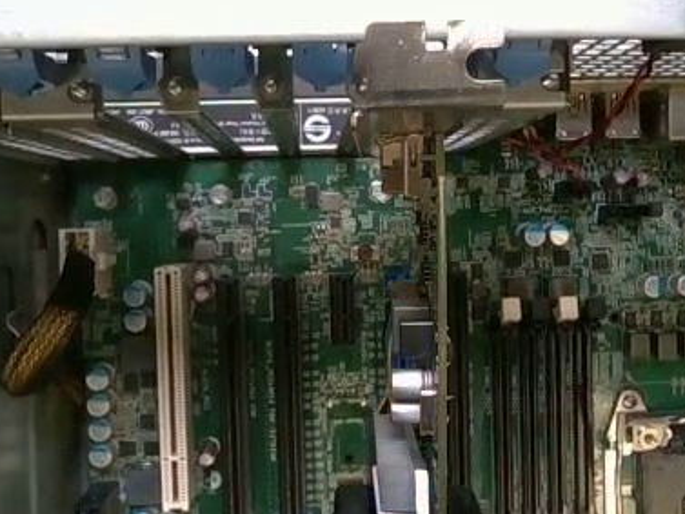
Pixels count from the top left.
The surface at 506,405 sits 265 mm from the camera.
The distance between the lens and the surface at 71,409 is 264 mm.
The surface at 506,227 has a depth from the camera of 268 mm.
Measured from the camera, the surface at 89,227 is 241 mm away.
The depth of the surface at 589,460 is 267 mm.
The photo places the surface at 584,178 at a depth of 266 mm.
